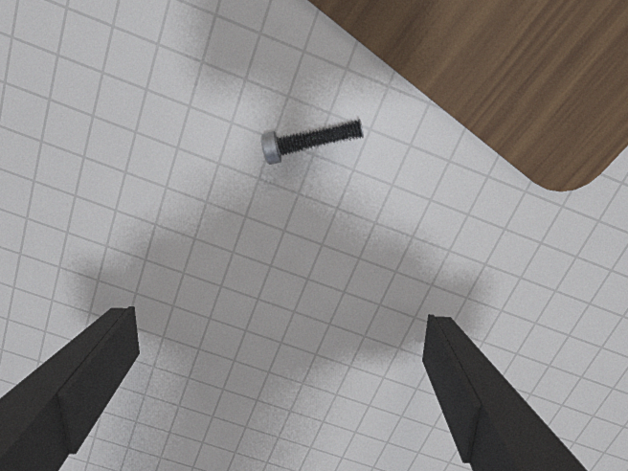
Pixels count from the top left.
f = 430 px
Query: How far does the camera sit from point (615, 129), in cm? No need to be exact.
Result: 13 centimetres
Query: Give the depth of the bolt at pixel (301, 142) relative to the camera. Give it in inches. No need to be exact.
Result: 5 inches
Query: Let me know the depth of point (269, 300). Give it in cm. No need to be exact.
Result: 15 centimetres
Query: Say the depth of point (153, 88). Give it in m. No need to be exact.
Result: 0.13 metres
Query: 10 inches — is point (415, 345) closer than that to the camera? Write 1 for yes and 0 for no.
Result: 1
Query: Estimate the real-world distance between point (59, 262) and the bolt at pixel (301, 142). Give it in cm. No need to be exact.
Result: 9 centimetres
